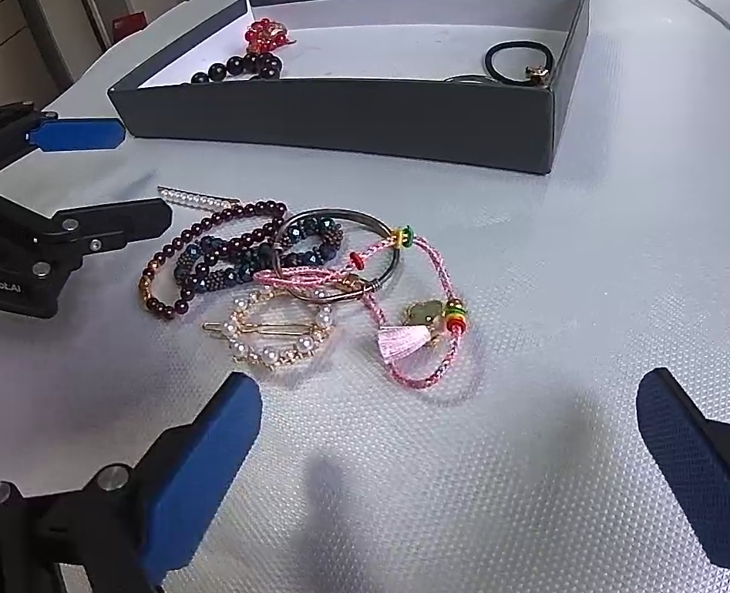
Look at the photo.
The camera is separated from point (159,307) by 18 centimetres.
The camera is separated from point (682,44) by 23 centimetres.
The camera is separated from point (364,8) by 32 centimetres.
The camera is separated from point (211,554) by 12 centimetres.
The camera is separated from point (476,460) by 12 centimetres.
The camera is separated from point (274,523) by 12 centimetres.
